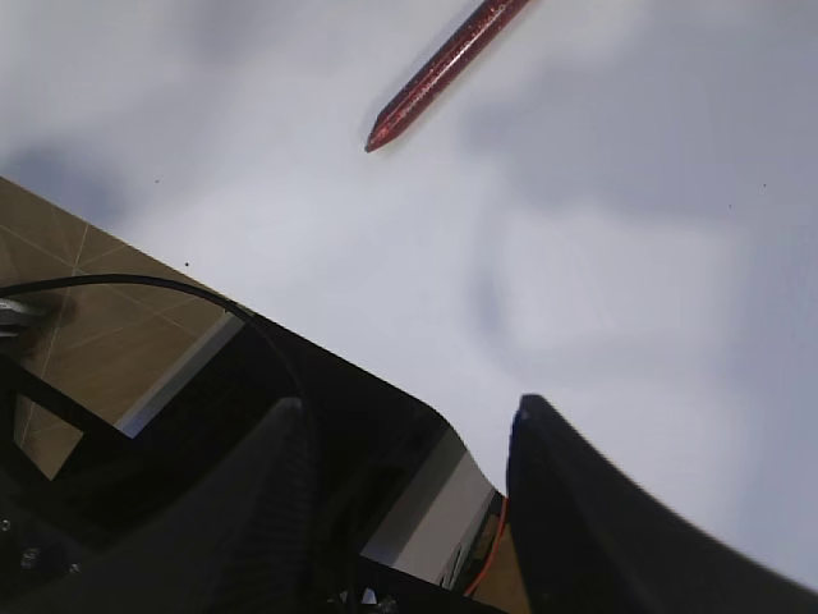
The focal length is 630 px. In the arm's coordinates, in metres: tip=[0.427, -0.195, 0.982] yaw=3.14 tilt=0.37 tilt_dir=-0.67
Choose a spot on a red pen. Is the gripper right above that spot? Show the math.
Red pen: pixel (447, 64)
Where the gripper would land: (513, 260)
Gap right in the image ≈ -0.032 m
Gap up in the image ≈ 0.089 m
Image right, in the arm's axes = (cos(yaw), sin(yaw)) = (cos(3.14), sin(3.14)) = (-1.000, 0.002)
Image up, in the arm's axes = (-sin(yaw), cos(yaw)) = (-0.002, -1.000)
Move = gap right × image right + gap up × image up = -0.032 × (-1.000, 0.002) + 0.089 × (-0.002, -1.000) = (0.032, -0.089) m
Target = tip + move = (0.427, -0.195) + (0.032, -0.089) = (0.459, -0.284) m
Length of the move = √(0.032² + (-0.089)²) = 0.095 m
Lined up (within 0.02 m)? 0.095 ≥ 0.02, so no
